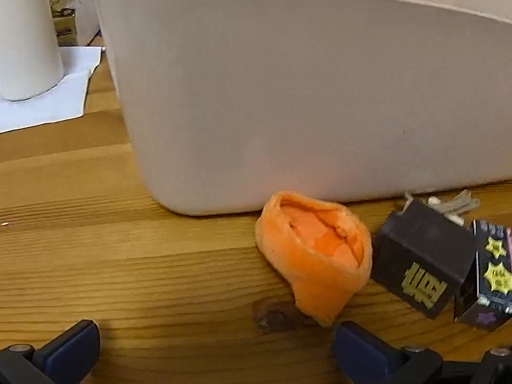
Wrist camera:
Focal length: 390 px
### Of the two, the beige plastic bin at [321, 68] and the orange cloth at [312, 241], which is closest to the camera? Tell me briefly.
The beige plastic bin sits closer.

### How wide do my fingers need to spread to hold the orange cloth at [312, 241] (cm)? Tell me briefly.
Around 5.4 centimeters across.

